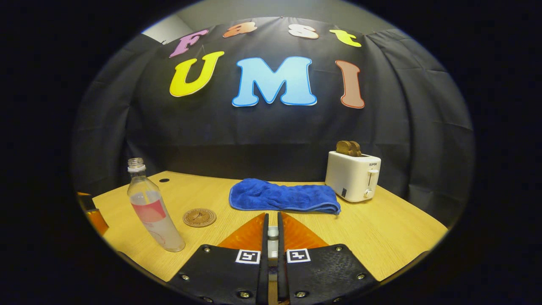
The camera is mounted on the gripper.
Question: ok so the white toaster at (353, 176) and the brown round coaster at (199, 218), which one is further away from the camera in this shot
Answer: white toaster

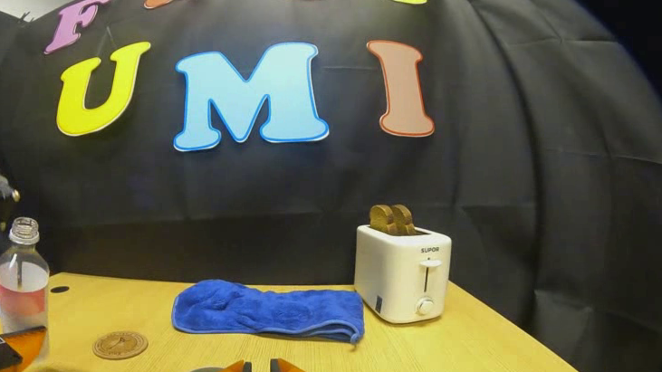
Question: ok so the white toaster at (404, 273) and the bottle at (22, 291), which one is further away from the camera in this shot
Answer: white toaster

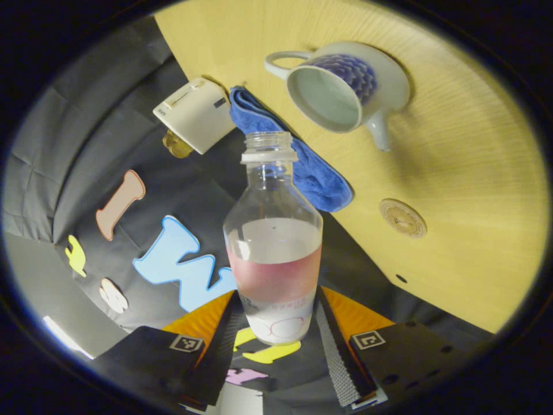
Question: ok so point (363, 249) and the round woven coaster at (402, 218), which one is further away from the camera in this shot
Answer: point (363, 249)

